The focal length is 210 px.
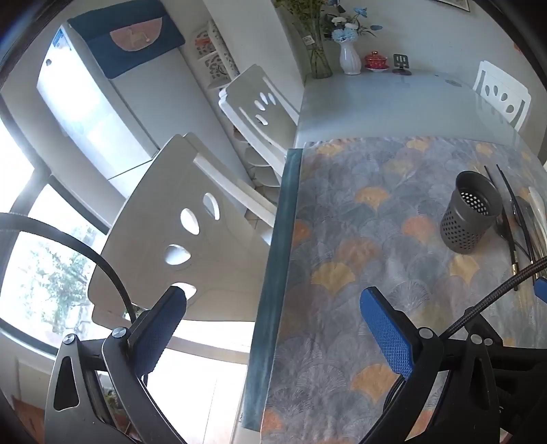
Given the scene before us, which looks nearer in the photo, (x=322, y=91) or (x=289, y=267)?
(x=289, y=267)

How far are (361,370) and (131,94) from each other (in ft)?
3.409

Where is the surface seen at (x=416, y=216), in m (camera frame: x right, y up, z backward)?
(0.220, 0.018, -0.262)

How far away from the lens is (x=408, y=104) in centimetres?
44.4

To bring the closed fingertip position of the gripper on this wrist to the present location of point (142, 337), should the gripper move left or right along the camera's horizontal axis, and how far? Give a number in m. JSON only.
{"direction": "left", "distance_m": 0.050}

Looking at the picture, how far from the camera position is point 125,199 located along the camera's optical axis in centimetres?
113.4

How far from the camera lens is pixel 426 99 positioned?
0.442 meters

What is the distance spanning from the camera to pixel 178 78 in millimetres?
788

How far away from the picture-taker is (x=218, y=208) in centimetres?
41.1

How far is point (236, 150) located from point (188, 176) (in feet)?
3.470

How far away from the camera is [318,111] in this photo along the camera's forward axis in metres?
0.546

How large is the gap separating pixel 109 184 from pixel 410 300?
149.7cm

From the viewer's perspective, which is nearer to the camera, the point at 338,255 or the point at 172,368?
the point at 338,255

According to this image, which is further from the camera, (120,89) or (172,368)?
(172,368)

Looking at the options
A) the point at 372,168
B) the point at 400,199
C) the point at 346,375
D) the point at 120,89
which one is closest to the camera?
the point at 346,375

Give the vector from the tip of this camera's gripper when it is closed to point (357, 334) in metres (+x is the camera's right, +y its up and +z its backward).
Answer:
(0.102, -0.090, -0.079)

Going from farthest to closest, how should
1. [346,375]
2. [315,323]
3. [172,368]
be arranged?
[172,368], [315,323], [346,375]

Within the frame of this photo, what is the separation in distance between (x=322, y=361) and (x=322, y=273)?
0.377 feet

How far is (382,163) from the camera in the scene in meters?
0.342

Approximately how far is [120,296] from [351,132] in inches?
21.69

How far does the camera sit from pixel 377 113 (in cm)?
45.4

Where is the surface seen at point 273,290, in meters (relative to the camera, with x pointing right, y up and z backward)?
(0.003, -0.085, -0.277)

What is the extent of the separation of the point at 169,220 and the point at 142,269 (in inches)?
3.62

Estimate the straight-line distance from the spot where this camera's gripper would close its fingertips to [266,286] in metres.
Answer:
0.161

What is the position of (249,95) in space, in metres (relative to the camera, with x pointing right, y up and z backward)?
(-0.066, 0.398, -0.536)

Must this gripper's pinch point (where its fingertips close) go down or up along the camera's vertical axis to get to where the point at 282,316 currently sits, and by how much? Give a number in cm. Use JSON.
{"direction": "down", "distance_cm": 7.9}

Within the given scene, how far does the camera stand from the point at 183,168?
345 mm
